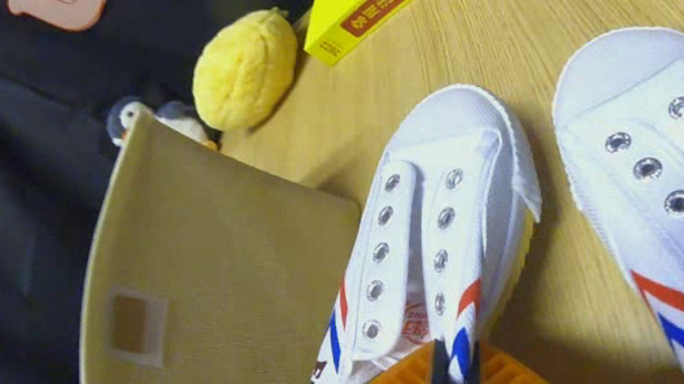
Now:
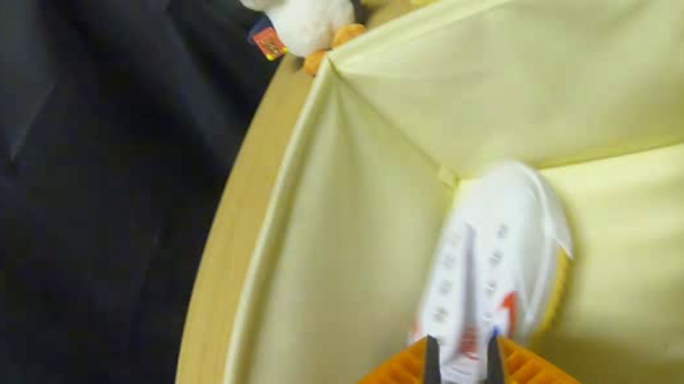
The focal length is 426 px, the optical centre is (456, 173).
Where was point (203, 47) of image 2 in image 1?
hidden
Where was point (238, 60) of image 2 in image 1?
hidden
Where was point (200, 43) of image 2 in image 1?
hidden
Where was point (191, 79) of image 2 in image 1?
hidden
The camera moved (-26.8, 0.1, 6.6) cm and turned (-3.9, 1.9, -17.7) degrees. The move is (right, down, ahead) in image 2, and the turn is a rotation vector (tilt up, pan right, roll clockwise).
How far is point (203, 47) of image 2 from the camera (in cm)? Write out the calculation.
In image 1: hidden, so can't triangulate
Depth by eye ≈ 84.3 cm
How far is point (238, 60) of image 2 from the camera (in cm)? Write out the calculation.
In image 1: hidden, so can't triangulate
Depth by eye ≈ 90.5 cm
